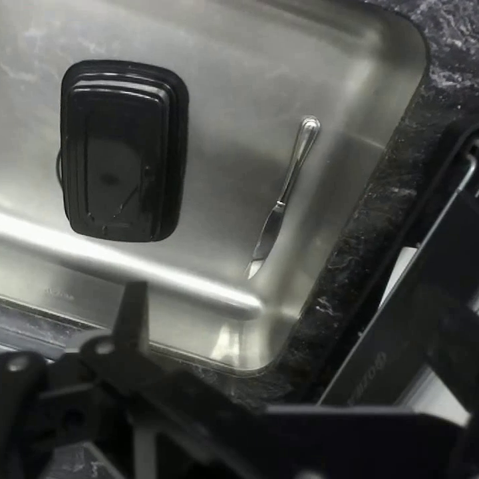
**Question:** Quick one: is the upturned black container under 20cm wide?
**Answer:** Yes.

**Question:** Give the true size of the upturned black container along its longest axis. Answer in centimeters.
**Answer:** 21.9cm.

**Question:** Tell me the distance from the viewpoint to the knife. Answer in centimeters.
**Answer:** 60.4cm.

